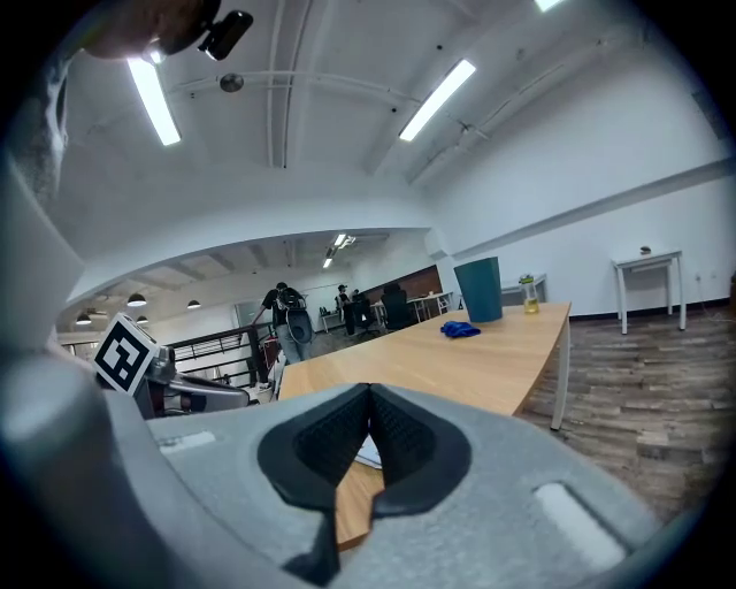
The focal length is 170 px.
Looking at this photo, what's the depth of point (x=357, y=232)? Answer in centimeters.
about 285.3 cm

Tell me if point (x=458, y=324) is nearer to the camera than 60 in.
yes

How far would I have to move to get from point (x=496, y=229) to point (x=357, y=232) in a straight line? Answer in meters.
about 2.310 m

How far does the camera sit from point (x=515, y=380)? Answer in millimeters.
about 266 mm

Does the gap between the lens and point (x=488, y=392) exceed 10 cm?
yes

